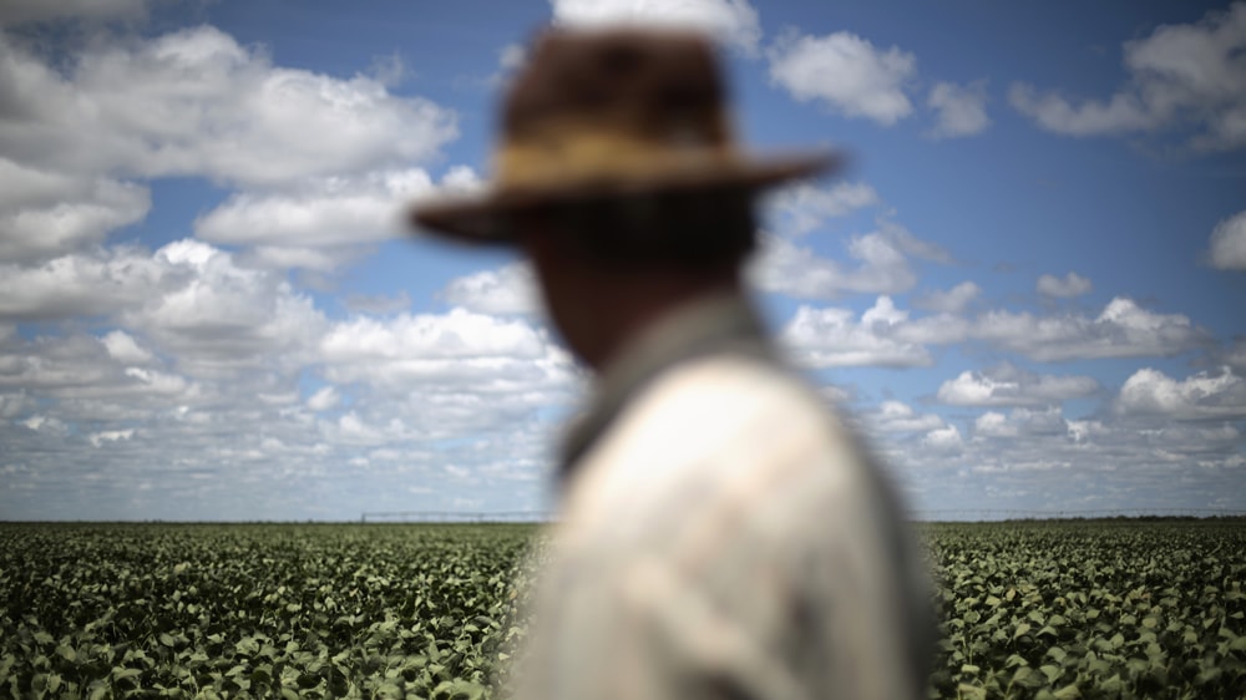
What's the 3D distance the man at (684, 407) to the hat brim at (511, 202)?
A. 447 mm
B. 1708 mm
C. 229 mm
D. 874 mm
C
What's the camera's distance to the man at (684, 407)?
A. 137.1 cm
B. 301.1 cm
A
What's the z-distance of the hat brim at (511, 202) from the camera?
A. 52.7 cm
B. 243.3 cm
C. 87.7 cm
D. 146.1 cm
D
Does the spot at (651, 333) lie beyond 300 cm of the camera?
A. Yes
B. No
B
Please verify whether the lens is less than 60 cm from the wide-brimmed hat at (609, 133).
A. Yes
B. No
B
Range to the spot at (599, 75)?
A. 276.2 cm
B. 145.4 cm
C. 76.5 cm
B
